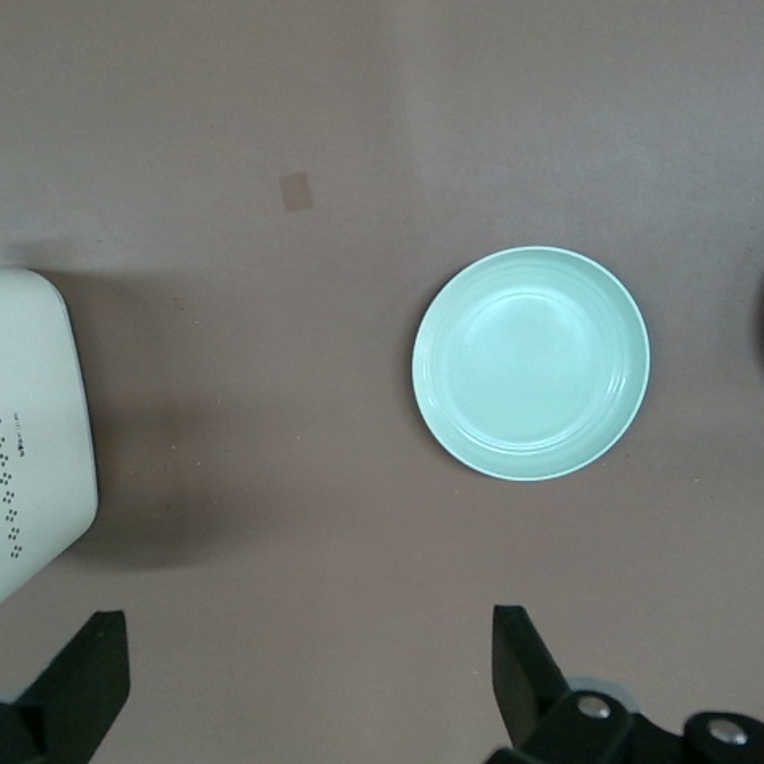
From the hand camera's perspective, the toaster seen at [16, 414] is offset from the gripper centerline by 0.8 inches up.
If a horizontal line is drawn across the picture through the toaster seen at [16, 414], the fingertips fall below it.
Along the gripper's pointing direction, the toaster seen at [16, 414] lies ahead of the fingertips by 10.8 inches.
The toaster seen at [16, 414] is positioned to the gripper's left.
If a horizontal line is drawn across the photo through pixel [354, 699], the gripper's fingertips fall above it.
